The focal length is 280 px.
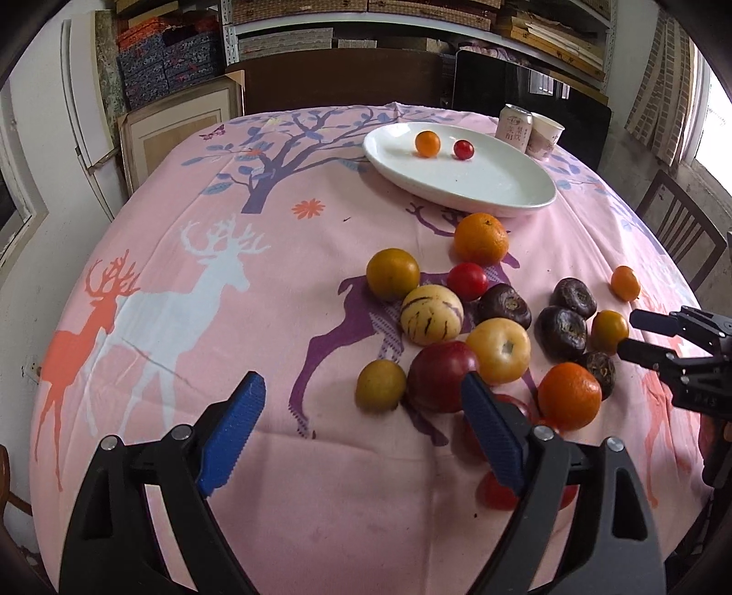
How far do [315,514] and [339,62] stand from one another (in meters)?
1.28

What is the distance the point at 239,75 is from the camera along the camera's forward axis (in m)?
0.77

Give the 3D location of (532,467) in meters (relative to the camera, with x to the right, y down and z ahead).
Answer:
(0.048, 0.047, 0.058)

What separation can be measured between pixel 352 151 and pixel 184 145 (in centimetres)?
36.9

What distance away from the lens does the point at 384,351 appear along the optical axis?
178 mm

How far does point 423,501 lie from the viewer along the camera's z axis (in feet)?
0.40

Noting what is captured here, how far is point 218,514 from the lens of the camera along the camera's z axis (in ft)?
0.35

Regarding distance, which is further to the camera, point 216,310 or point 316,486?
point 216,310

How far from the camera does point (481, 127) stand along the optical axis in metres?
0.49

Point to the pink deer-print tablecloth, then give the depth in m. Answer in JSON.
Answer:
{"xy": [228, 320], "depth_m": 0.187}

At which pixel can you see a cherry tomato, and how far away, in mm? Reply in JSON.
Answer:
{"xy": [463, 149], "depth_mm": 342}

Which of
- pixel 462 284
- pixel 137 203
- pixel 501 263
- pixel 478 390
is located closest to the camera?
pixel 478 390

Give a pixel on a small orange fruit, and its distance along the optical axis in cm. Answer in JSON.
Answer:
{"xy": [427, 143], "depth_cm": 33.1}

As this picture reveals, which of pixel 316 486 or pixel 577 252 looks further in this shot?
pixel 577 252

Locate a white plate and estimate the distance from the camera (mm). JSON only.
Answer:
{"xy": [462, 195], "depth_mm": 231}

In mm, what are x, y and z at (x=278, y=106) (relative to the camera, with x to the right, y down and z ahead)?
(-345, -807, 924)

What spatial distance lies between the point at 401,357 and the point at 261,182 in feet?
0.89

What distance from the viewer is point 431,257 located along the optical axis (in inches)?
9.13

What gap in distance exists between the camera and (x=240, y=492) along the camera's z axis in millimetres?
118

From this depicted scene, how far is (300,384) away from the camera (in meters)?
0.16

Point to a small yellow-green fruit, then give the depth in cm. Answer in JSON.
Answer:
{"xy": [380, 384], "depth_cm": 14.3}

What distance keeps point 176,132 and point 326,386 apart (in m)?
1.29
